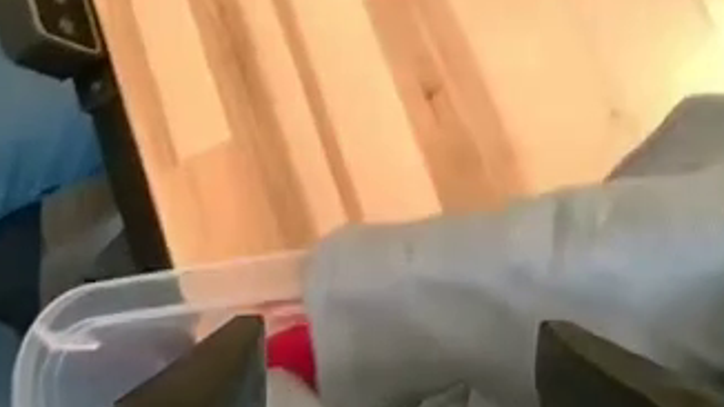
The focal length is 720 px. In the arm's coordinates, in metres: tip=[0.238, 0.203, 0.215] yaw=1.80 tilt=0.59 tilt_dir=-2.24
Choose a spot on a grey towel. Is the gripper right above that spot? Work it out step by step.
Grey towel: at (682, 243)
Going straight down, the gripper lands at: (557, 310)
Gap right in the picture ~ 0.042 m
Gap up in the picture ~ 0.019 m
Picture right, in the arm's axes = (cos(yaw), sin(yaw)) = (cos(1.80), sin(1.80)) = (-0.227, 0.974)
Picture up, in the arm's axes = (-sin(yaw), cos(yaw)) = (-0.974, -0.227)
Move = gap right * picture right + gap up * picture up = 0.042 * (-0.227, 0.974) + 0.019 * (-0.974, -0.227) = (-0.028, 0.037) m
Goal = tip + move = (0.238, 0.203) + (-0.028, 0.037) = (0.210, 0.240) m
Length of the move = sqrt((-0.028)**2 + 0.037**2) = 0.046 m
Lined up (within 0.02 m)? 0.046 >= 0.02, so no
